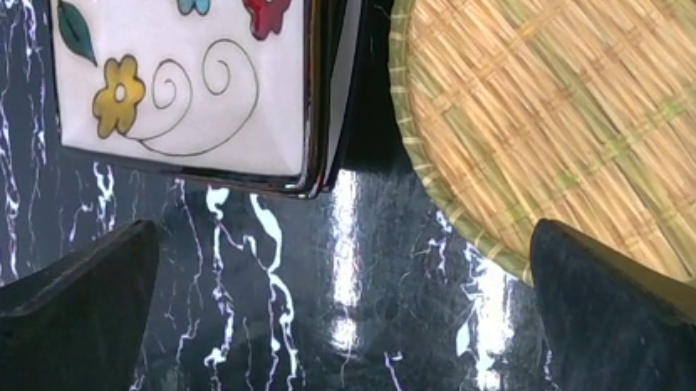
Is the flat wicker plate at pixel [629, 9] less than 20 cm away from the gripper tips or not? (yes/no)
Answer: Yes
